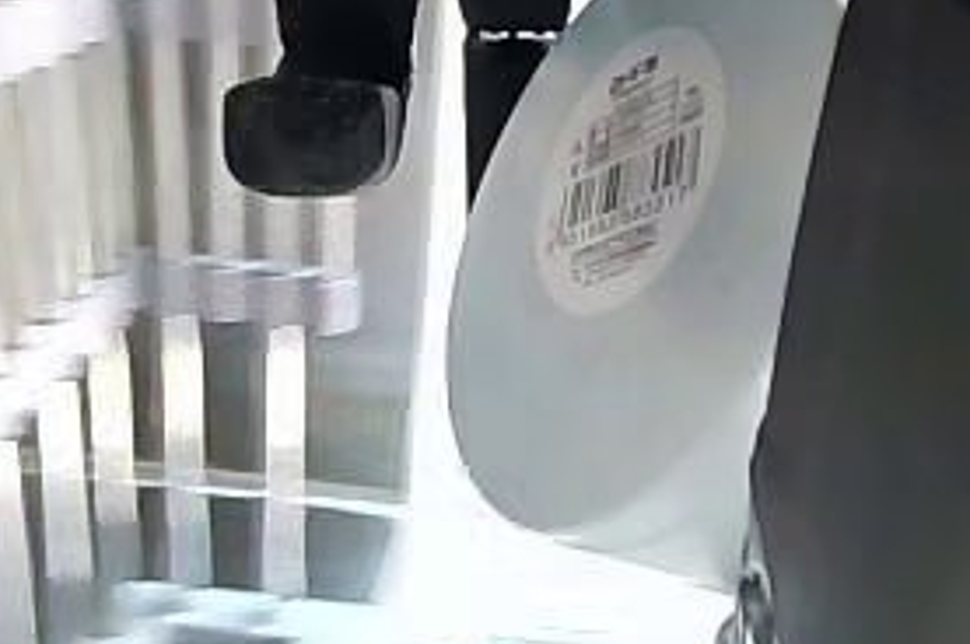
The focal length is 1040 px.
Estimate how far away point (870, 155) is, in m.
0.057
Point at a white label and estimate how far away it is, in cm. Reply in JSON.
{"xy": [670, 155], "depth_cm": 9.5}
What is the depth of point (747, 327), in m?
0.078
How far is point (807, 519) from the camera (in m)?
0.064
